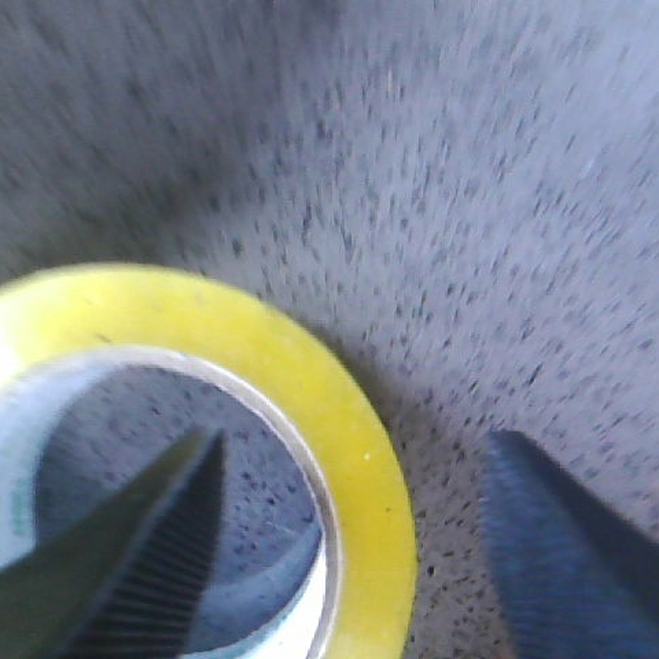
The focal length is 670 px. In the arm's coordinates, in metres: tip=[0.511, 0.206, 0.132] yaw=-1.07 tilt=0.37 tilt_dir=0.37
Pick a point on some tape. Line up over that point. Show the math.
Tape: at (52, 316)
Spot straight below the gripper: (367, 478)
Error right in the picture ≈ -0.058 m
Error up in the picture ≈ 0.033 m
Picture right, in the arm's axes = (cos(yaw), sin(yaw)) = (cos(-1.07), sin(-1.07)) = (0.480, -0.877)
Picture up, in the arm's axes = (-sin(yaw), cos(yaw)) = (0.877, 0.480)
Move = error right × picture right + error up × picture up = -0.058 × (0.480, -0.877) + 0.033 × (0.877, 0.480) = (0.001, 0.067) m
Goal = tip + move = (0.511, 0.206) + (0.001, 0.067) = (0.512, 0.273) m
Length of the move = √(0.001² + 0.067²) = 0.067 m
Lined up before moving (within 0.02 m)? 0.067 ≥ 0.02, so no
